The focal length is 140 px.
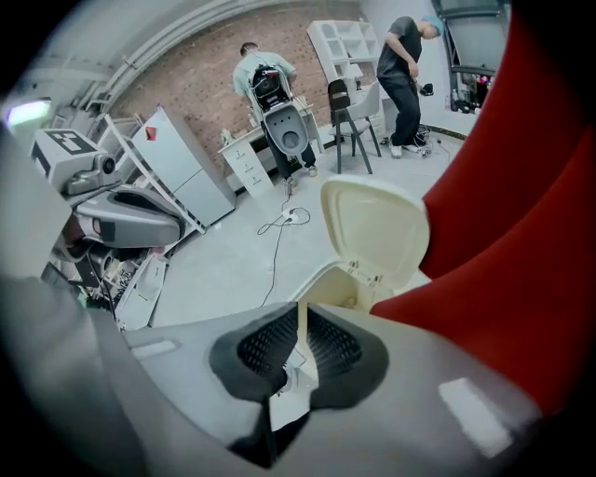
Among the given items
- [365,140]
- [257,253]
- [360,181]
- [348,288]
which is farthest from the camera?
[365,140]

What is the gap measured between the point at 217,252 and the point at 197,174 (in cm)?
93.1

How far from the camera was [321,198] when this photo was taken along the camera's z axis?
24.6 centimetres

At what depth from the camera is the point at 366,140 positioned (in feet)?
5.579

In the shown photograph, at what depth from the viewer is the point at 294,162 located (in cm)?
203.3

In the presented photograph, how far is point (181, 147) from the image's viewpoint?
43.46 inches

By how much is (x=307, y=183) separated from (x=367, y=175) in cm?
64.6

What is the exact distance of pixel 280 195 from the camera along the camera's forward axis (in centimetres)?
159.6

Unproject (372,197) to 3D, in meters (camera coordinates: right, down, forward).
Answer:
(0.092, -0.049, 0.167)

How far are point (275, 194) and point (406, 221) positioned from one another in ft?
5.395

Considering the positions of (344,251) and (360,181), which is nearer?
(360,181)

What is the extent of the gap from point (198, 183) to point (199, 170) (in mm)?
160

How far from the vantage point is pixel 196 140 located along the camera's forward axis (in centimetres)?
145.4

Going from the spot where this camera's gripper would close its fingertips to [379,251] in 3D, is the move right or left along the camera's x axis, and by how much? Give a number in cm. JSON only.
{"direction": "right", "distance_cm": 15.6}

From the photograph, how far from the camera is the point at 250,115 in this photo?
5.069 ft

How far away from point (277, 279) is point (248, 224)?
804 mm

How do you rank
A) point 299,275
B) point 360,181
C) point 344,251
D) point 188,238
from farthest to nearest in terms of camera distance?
point 188,238
point 299,275
point 344,251
point 360,181

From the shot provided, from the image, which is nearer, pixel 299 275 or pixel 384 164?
pixel 299 275

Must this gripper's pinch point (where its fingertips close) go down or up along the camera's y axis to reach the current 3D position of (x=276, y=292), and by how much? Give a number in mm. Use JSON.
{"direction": "down", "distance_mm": 304}

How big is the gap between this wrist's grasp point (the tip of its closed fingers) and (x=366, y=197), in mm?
157

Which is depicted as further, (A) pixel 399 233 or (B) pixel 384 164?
(B) pixel 384 164

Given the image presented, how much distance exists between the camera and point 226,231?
60.99 inches

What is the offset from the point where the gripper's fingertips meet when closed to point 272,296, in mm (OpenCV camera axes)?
(-166, 330, 717)

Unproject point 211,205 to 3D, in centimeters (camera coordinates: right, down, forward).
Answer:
(-114.6, -38.2, 163.3)

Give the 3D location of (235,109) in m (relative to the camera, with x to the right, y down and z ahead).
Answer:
(-0.894, -1.720, 1.450)

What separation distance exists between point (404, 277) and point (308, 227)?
885 millimetres

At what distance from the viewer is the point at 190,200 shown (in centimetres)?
148.4
